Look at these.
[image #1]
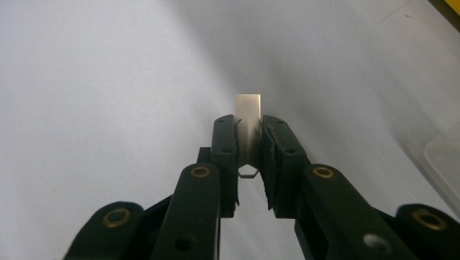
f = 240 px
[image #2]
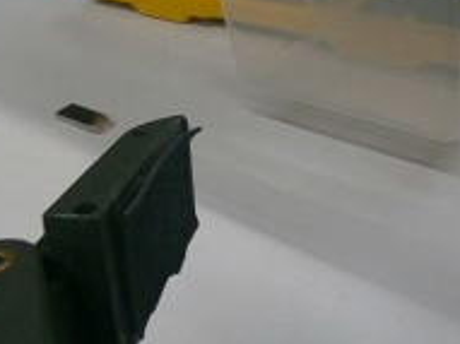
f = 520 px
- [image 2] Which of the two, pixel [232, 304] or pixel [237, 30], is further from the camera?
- pixel [237, 30]
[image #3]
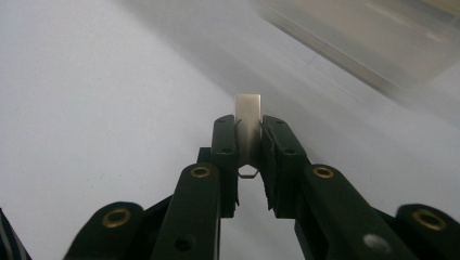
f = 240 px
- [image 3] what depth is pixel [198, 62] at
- 17.8 cm
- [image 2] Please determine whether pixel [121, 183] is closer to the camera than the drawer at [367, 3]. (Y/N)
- Y
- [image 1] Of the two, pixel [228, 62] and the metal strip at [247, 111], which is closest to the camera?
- the metal strip at [247, 111]
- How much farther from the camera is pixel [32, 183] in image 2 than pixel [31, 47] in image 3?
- 7.1 cm
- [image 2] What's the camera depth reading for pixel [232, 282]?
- 19.6 cm
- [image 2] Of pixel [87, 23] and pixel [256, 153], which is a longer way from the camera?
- pixel [87, 23]
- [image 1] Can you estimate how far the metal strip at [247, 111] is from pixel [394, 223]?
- 6.1 cm
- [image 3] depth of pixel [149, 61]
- 18.3 cm
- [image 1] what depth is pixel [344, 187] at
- 6.6 cm
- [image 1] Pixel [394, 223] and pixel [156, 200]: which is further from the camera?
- pixel [156, 200]
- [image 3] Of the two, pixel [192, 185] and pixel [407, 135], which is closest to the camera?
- pixel [192, 185]
